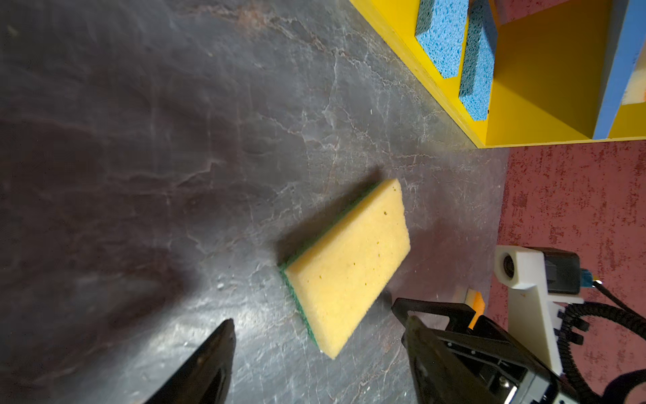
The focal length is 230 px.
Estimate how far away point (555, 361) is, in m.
0.174
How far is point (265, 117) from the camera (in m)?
0.126
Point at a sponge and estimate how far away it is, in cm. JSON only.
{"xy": [440, 14], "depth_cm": 20.4}
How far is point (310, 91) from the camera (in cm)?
14.6
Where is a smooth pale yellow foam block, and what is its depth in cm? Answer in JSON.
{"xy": [339, 275], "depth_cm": 14.7}
